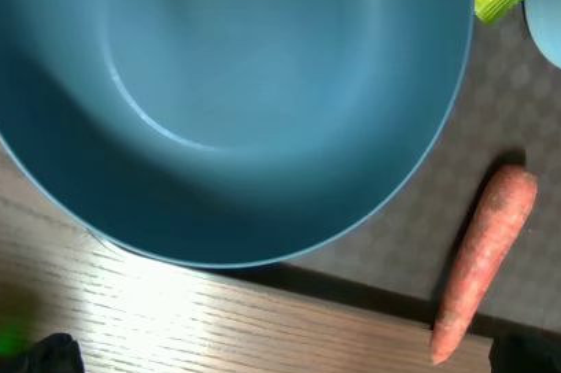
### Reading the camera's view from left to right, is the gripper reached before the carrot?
yes

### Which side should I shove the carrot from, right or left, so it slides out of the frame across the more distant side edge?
right

